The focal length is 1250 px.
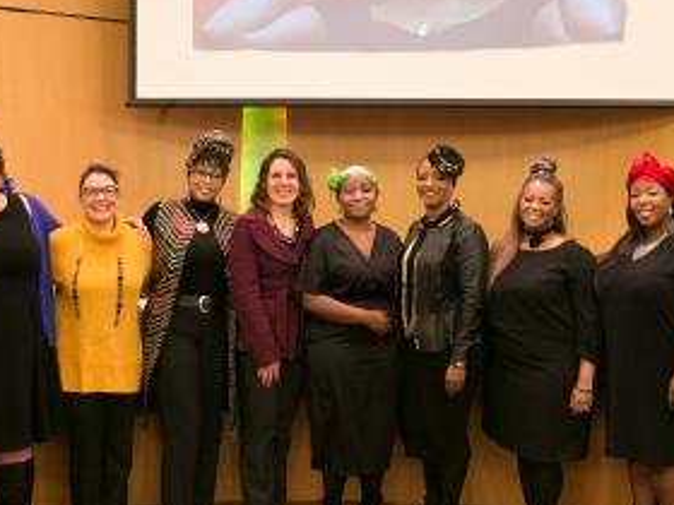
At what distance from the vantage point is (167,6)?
5548 millimetres

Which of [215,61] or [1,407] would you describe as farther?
[215,61]

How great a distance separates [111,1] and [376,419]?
90.4 inches

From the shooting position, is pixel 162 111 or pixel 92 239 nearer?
pixel 92 239

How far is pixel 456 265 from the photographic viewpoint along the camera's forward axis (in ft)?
16.0

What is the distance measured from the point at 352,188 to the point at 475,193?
916mm

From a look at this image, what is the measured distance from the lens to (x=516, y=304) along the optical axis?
15.7 feet

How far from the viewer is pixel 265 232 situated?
4.90 metres

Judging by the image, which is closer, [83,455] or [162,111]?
[83,455]

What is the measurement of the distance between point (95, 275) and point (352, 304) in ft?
3.28

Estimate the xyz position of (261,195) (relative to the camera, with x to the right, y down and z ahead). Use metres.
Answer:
(-0.30, -0.23, 5.00)

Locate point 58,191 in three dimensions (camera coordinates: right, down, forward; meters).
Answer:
(-1.23, -0.27, 5.56)

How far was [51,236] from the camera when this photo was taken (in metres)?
4.78

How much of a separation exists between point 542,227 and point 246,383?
133cm

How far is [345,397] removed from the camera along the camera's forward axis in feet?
16.2

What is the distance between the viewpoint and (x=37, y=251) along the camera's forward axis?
14.9ft

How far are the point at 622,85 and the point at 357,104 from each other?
3.77 ft

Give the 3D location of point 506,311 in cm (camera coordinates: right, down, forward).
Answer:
(66, 23, 482)

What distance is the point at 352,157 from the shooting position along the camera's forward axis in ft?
18.8

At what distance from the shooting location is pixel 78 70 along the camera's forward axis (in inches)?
221

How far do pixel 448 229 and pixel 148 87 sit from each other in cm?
157
